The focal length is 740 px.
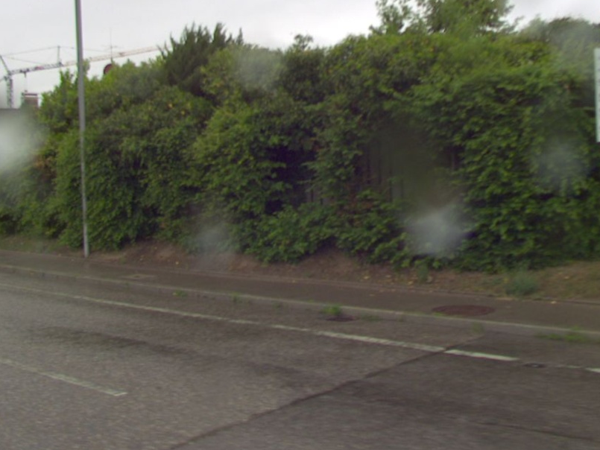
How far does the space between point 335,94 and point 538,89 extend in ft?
15.4

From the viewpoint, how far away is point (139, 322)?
1695 centimetres

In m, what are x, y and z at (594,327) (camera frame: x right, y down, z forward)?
(4.00, 1.35, 10.28)

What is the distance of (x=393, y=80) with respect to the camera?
11973 millimetres

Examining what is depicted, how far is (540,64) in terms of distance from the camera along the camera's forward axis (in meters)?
10.5

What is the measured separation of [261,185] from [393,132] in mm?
2751

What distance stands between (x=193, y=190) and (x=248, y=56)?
330 centimetres

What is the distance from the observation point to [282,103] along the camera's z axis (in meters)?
13.5

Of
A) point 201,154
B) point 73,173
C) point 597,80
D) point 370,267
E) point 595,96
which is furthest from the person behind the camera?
point 73,173

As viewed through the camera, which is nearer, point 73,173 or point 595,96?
point 595,96

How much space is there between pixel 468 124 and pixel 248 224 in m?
4.96

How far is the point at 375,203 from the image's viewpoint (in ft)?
40.4

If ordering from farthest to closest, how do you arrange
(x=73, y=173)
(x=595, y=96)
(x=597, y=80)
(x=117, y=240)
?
(x=73, y=173) → (x=117, y=240) → (x=595, y=96) → (x=597, y=80)

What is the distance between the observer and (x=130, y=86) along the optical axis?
18510 mm

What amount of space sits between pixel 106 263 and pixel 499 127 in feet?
34.2

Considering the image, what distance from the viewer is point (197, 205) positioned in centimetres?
1562

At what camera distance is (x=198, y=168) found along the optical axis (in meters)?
15.1

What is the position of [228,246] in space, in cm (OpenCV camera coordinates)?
(-145, 43, 1495)

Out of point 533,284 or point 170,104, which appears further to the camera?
point 170,104

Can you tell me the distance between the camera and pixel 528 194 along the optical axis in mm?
10357

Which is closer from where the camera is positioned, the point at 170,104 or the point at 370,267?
the point at 370,267

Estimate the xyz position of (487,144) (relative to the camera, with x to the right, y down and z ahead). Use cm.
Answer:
(268, -114, 1071)

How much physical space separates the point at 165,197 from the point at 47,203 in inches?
253
